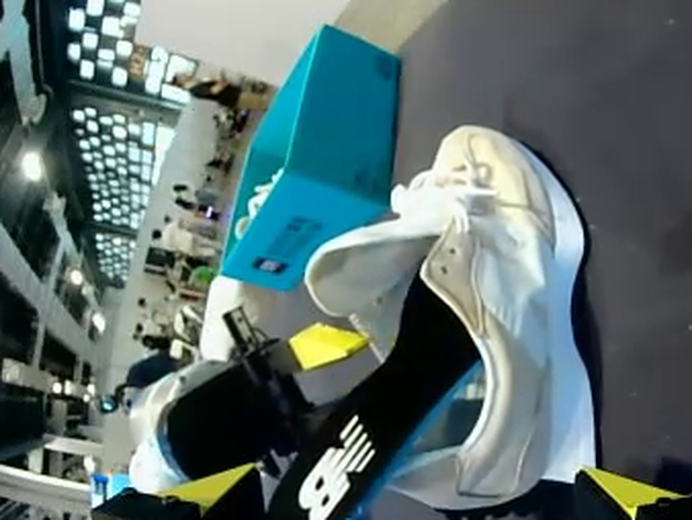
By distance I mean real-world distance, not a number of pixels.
Prompt: How far from pixel (x=541, y=510) is pixel (x=78, y=199)? Roughly is fine.
Response: 9.67 m

Prompt: Of pixel (x=494, y=279) and pixel (x=78, y=199), which sits deeper in the scene?
Response: Pixel (x=78, y=199) is further.

Prompt: Say the depth of pixel (x=635, y=234). Roughly is fine.
Response: Maybe 0.22 m.

Prompt: Judging from the image, how far is pixel (x=451, y=277) from pixel (x=490, y=326)? Roughly is fine.
Response: It's about 0.03 m.

Prompt: Pixel (x=494, y=279) from pixel (x=635, y=234), distance? Roughly is fine.
Response: The distance is about 0.10 m.

Prompt: Which is closer to where the photo was taken from, pixel (x=267, y=256) or pixel (x=490, y=326)?
Response: Looks like pixel (x=490, y=326).

